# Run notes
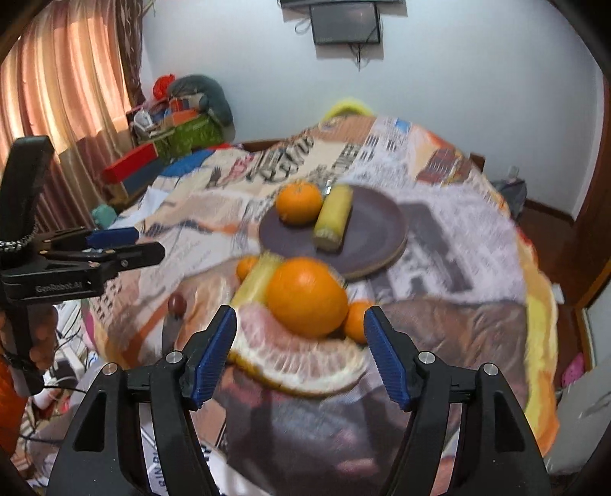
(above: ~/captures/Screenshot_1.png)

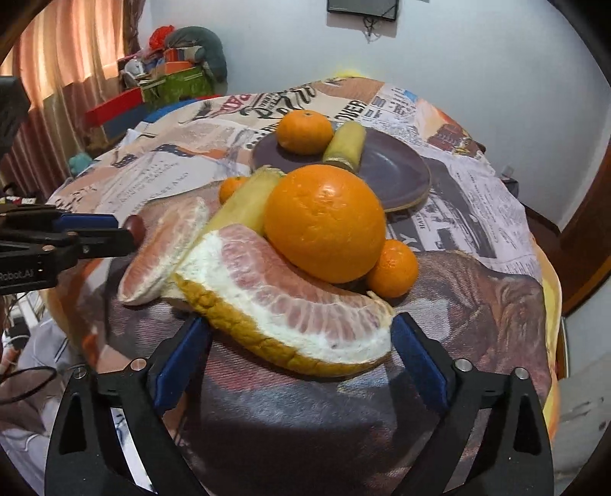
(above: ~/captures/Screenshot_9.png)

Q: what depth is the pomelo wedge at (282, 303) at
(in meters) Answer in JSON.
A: {"value_m": 0.10}
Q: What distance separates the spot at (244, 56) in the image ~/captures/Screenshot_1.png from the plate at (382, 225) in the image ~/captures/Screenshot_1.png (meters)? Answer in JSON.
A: {"value_m": 1.66}
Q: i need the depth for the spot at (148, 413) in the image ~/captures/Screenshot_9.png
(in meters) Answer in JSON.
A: {"value_m": 0.04}
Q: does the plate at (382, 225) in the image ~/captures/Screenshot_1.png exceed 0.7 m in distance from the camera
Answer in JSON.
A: {"value": false}
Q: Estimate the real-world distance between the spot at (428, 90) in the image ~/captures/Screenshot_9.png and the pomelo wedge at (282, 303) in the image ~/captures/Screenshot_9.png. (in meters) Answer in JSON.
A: {"value_m": 1.57}
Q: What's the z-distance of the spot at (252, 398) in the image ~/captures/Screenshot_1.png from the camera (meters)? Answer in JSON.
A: {"value_m": 0.16}
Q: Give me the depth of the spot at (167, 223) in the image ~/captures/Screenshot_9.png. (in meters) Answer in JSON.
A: {"value_m": 0.15}
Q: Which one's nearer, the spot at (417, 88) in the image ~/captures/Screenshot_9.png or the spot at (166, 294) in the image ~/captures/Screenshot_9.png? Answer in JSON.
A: {"value": "spot at (166, 294) in the image ~/captures/Screenshot_9.png"}
